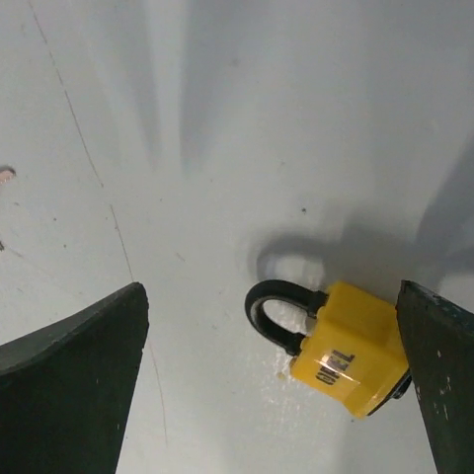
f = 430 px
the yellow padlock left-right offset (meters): 0.027 to the right
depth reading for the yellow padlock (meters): 0.148
